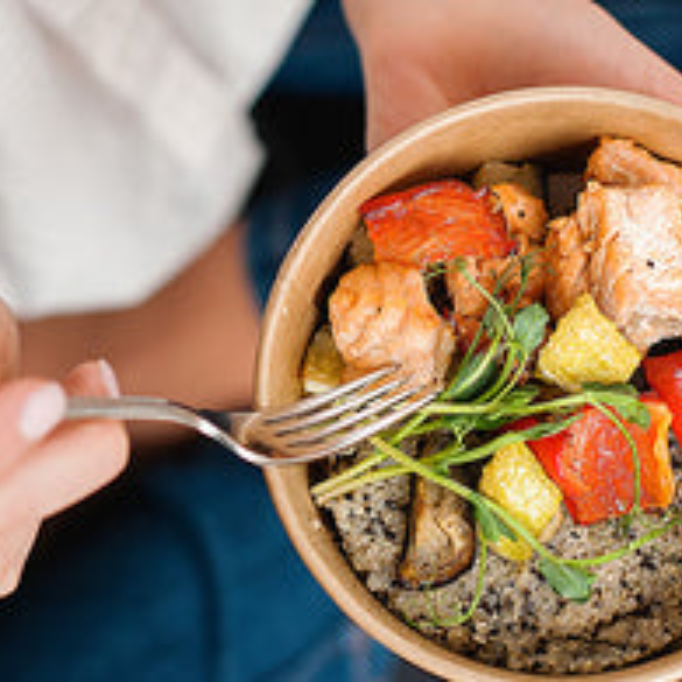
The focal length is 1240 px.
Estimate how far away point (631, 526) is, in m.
0.307
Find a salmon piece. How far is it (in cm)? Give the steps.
Pixel: (638, 260)
Endpoints: (617, 187), (662, 337)
Apparent span = √((662 - 617)² + (337 - 187)²) = 157 px
Actual span ≈ 3.8 cm
Depth = focal length × actual span / apparent span = 1240 × 3.8 / 157 = 30.0 cm
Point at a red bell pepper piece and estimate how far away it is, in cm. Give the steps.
Pixel: (435, 225)
Endpoints: (365, 222), (505, 225)
Apparent span = √((505 - 365)² + (225 - 222)²) = 140 px
Actual span ≈ 3.5 cm
Depth = focal length × actual span / apparent span = 1240 × 3.5 / 140 = 31.0 cm
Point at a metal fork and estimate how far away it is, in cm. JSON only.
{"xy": [215, 424], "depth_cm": 29.1}
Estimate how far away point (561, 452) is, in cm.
30.0
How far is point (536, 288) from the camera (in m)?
0.314
